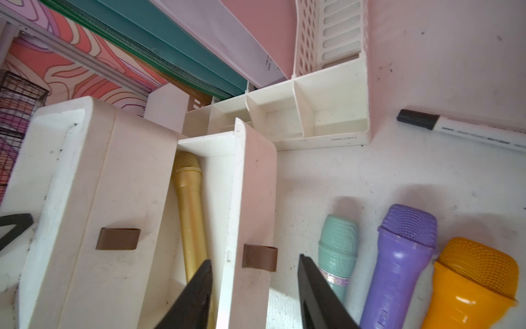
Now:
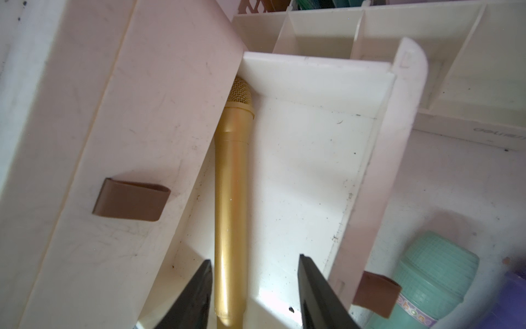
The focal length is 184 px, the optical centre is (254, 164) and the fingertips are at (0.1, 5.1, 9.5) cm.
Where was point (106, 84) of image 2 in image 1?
[98, 182]
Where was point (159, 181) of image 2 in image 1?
[133, 226]
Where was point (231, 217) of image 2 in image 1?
[191, 243]
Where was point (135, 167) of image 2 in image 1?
[117, 219]
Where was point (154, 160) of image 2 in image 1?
[129, 214]
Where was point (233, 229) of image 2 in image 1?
[194, 251]
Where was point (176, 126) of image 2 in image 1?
[139, 192]
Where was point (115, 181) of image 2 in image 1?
[106, 228]
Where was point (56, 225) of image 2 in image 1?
[78, 256]
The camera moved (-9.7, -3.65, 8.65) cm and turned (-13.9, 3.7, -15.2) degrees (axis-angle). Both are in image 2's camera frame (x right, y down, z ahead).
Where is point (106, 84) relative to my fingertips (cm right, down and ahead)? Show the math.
In image 1: (98, 182)
Lens distortion: small
Corrected for the turn = (98, 182) rotated by (13.9, -3.7, 15.2) degrees = (77, 90)
Parallax in x = 77 - 106 = -29 px
Pixels from centre = 77 - 254 = -177 px
Depth = (focal length · move right - pixels from centre · move ahead) / parallax = (184 · (-9.7) - (-177) · 8.65) / (-29) = (-1784.8 - (-1531.05)) / (-29) = -253.75 / (-29) = 8.8 cm
Right of the camera ≈ -7.0 cm
Down from the camera ≈ -3.6 cm
Offset = (right, down, depth) - fingertips = (-7.0, -3.6, 8.8) - (0.1, 5.1, 9.5) = (-7.1, -8.7, -0.7) cm
Is that point where the fingertips would close? no
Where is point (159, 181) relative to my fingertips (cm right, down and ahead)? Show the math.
In image 1: (133, 226)
Lens distortion: small
Corrected for the turn = (133, 226) rotated by (13.9, -3.7, 15.2) degrees = (113, 146)
Parallax in x = 113 - 159 = -46 px
Pixels from centre = 113 - 254 = -141 px
Depth = (focal length · move right - pixels from centre · move ahead) / parallax = (184 · (-9.7) - (-141) · 8.65) / (-46) = (-1784.8 - (-1219.65)) / (-46) = -565.15 / (-46) = 12.3 cm
Right of the camera = (x - centre x) · depth / focal length = (159 - 254) · 12.3 / 184 = -6.4 cm
Down from the camera = (y - centre y) · depth / focal length = (181 - 164) · 12.3 / 184 = 1.1 cm
Offset = (right, down, depth) - fingertips = (-6.4, 1.1, 12.3) - (0.1, 5.1, 9.5) = (-6.5, -4.0, 2.8) cm
Is that point where the fingertips would close? no
